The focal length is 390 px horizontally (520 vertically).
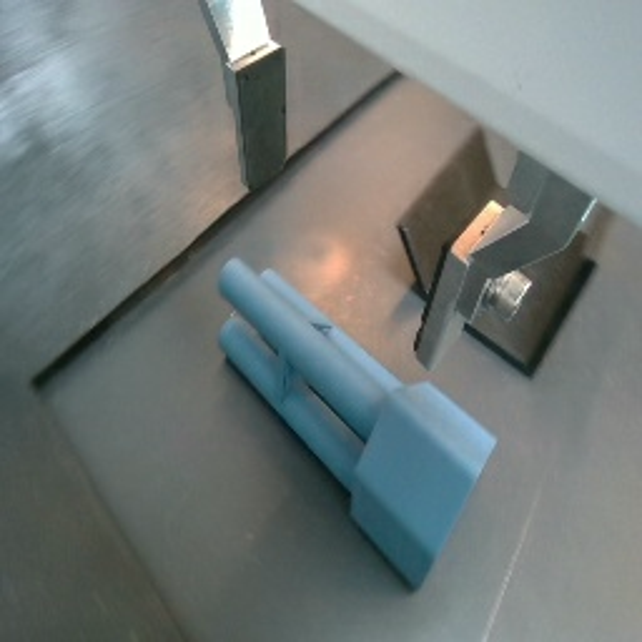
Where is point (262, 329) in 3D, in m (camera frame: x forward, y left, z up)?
(0.205, 0.027, -0.002)

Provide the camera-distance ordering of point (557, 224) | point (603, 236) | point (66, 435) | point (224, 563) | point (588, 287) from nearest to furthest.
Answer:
point (557, 224) → point (224, 563) → point (66, 435) → point (588, 287) → point (603, 236)

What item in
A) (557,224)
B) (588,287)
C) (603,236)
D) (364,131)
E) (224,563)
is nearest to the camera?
(557,224)

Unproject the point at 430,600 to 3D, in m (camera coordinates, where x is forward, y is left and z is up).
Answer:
(0.184, -0.055, -0.098)

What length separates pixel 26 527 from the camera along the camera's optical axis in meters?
0.163

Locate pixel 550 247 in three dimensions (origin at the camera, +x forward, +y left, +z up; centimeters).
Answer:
(9.2, -5.6, 1.3)

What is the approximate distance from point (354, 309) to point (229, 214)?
117mm

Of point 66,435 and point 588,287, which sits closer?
point 66,435

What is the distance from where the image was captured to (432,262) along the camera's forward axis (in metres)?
0.272

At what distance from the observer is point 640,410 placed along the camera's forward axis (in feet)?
0.763

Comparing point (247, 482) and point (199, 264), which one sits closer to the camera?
point (247, 482)

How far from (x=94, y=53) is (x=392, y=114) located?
26.2 centimetres

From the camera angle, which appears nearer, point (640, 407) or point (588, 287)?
point (640, 407)

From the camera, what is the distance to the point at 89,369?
245 millimetres

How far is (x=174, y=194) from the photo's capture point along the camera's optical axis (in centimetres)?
28.1

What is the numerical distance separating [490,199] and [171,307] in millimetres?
254

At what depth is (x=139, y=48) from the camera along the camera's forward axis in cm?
27.4

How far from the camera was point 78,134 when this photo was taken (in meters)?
0.250

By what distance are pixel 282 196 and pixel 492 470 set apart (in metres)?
0.219

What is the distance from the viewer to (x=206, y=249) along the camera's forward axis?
297 millimetres

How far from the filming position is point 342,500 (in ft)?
0.677

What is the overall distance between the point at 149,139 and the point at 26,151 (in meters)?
0.073

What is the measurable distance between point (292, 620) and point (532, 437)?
15.2 centimetres
